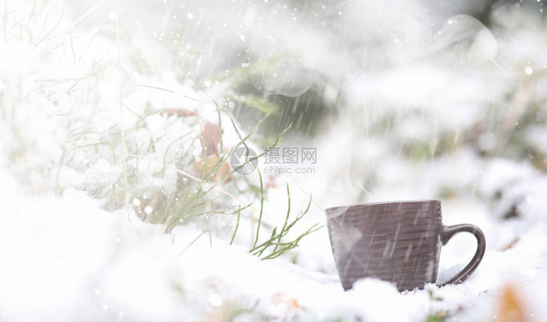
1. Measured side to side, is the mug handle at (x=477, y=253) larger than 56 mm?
no
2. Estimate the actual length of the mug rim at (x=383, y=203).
around 90 mm
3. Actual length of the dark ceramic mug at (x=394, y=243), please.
around 120 mm
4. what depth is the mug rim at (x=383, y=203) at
around 426 mm
